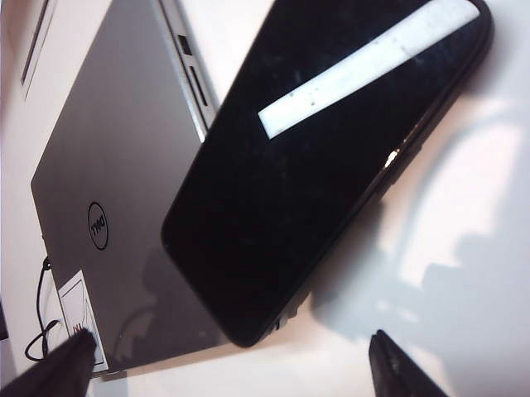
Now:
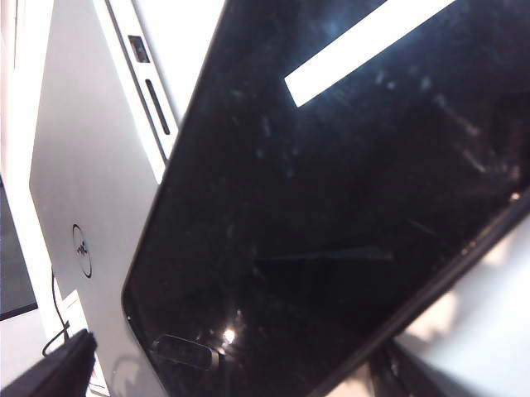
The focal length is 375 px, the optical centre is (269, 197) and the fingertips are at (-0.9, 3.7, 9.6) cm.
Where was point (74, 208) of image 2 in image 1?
[95, 187]
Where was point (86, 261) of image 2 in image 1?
[102, 234]
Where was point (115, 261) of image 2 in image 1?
[139, 222]
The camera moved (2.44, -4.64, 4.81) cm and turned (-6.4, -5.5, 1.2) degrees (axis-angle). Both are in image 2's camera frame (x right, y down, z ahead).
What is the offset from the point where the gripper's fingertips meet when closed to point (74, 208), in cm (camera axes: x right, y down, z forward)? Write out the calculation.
Same point in image 1: (95, 187)
Lens distortion: small
Without the rotation = (95, 187) rotated by (6.4, 5.5, -1.2) degrees = (135, 149)
Parallax in x = 135 - 74 = 61 px
Pixels from centre = 135 - 269 = -134 px
Depth = (focal length * move right - pixels from centre * move ahead) / parallax = (375 * 2.44 - (-134) * 4.81) / 61 = (915 - (-644.54)) / 61 = 1559.54 / 61 = 25.6 cm
Right of the camera = (x - centre x) * depth / focal length = (74 - 269) * 25.6 / 375 = -13.3 cm
Down from the camera = (y - centre y) * depth / focal length = (208 - 197) * 25.6 / 375 = 0.8 cm
Offset = (right, down, depth) - fingertips = (-13.3, 0.8, 25.6) - (-0.9, 3.7, 9.6) = (-12.4, -2.9, 16.0) cm
Would closing now pinch that exact spot? no
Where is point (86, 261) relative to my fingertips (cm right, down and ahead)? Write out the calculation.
Same point in image 1: (102, 234)
Lens distortion: small
Without the rotation = (102, 234) rotated by (6.4, 5.5, -1.2) degrees = (145, 194)
Parallax in y = 194 - 261 = -67 px
Pixels from centre = 194 - 197 = -3 px
Depth = (focal length * move down - pixels from centre * move ahead) / parallax = (375 * (-4.64) - (-3) * 4.81) / (-67) = (-1740 - (-14.43)) / (-67) = -1725.57 / (-67) = 25.8 cm
Right of the camera = (x - centre x) * depth / focal length = (86 - 269) * 25.8 / 375 = -12.6 cm
Down from the camera = (y - centre y) * depth / focal length = (261 - 197) * 25.8 / 375 = 4.4 cm
Offset = (right, down, depth) - fingertips = (-12.6, 4.4, 25.8) - (-0.9, 3.7, 9.6) = (-11.7, 0.7, 16.2) cm
Would closing now pinch that exact spot? no
